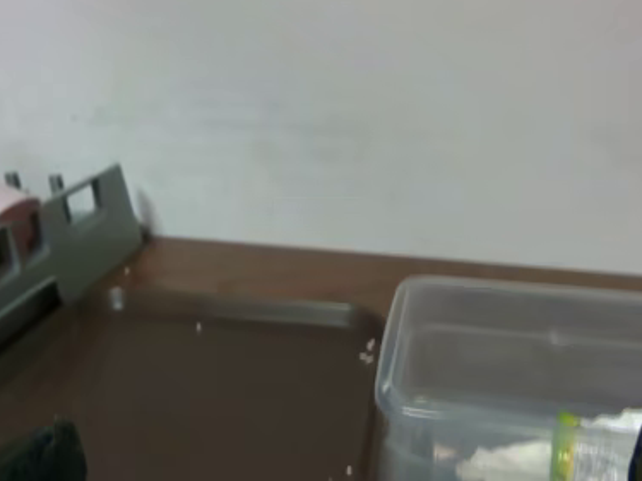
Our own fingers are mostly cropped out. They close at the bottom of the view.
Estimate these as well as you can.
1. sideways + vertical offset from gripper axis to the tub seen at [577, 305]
14cm right, 9cm down
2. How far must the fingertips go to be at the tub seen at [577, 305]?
28cm
